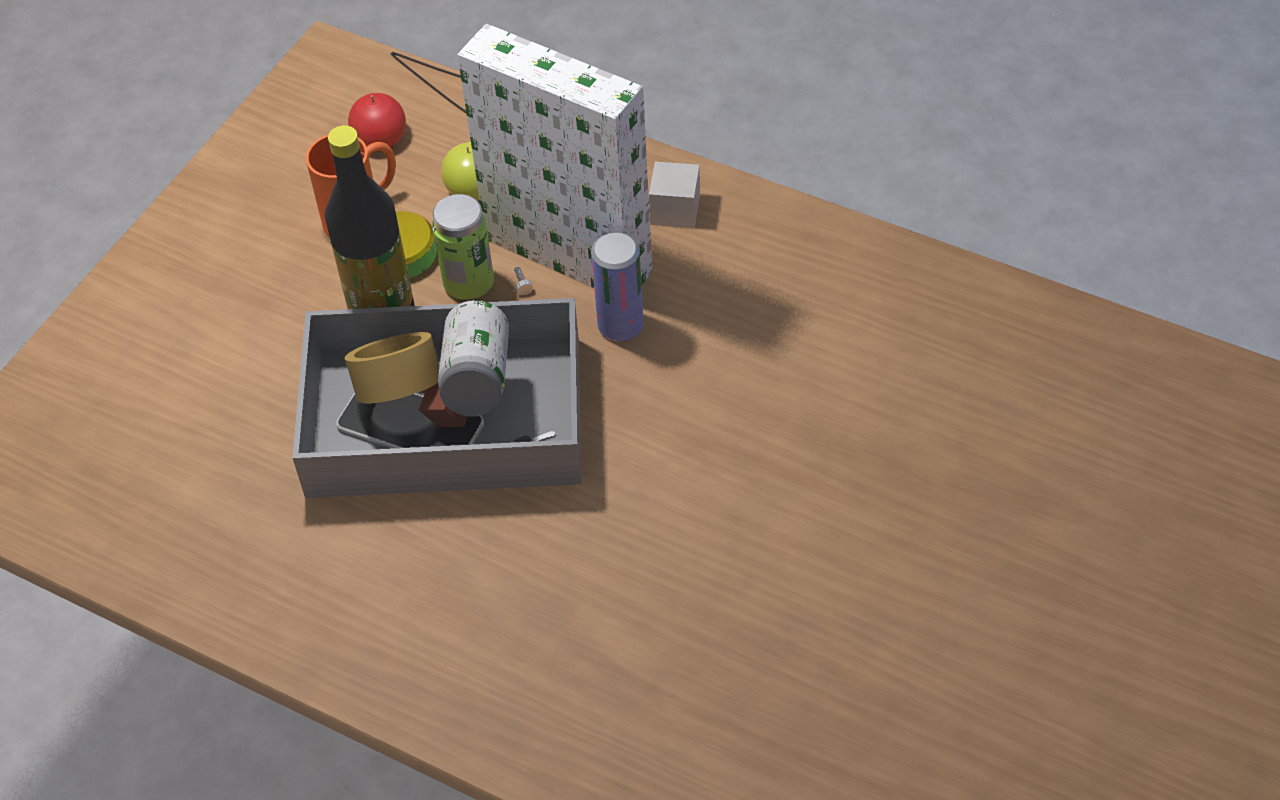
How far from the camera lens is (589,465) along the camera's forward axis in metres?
2.110

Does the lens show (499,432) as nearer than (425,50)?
Yes

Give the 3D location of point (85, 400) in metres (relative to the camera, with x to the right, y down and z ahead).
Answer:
(-0.626, 0.001, 2.190)

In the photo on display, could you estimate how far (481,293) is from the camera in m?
2.249

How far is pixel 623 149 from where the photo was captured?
6.743 feet

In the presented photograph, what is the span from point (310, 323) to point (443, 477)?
9.48 inches

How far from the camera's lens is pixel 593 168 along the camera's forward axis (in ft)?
6.855

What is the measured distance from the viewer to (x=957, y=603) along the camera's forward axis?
1.988m

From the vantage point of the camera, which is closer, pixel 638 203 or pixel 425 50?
pixel 638 203

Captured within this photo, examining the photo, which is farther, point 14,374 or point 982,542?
point 14,374

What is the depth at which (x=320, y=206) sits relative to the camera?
7.492 ft

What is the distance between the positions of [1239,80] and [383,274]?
2138 mm

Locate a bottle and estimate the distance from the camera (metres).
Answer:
[364, 232], 2.070 metres

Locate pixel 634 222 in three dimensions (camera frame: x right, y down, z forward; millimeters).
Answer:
(-6, -198, 2163)

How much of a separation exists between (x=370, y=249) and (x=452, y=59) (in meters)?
1.762

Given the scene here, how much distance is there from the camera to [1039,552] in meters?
2.021

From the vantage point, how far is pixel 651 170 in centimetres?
237.1

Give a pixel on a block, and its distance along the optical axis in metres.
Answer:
[674, 194], 2.272 metres

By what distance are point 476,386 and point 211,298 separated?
42.3cm
